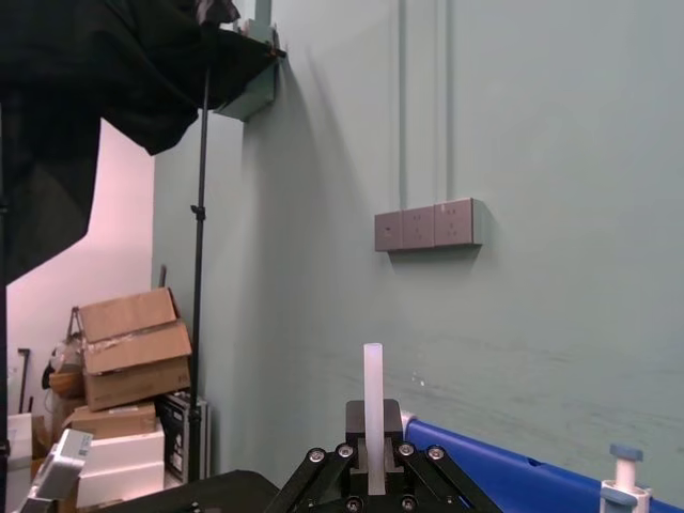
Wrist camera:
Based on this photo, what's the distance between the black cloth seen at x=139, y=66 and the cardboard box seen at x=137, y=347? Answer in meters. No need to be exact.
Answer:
~1.09 meters
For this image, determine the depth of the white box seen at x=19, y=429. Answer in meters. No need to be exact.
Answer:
~1.25 meters
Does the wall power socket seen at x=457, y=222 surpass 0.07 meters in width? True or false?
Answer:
True
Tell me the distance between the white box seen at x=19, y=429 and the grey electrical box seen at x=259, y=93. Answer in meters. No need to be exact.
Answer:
~1.27 meters
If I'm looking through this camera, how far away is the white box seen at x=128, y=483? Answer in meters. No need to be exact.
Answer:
~1.54 meters
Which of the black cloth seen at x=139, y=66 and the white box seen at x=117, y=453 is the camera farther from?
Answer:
The white box
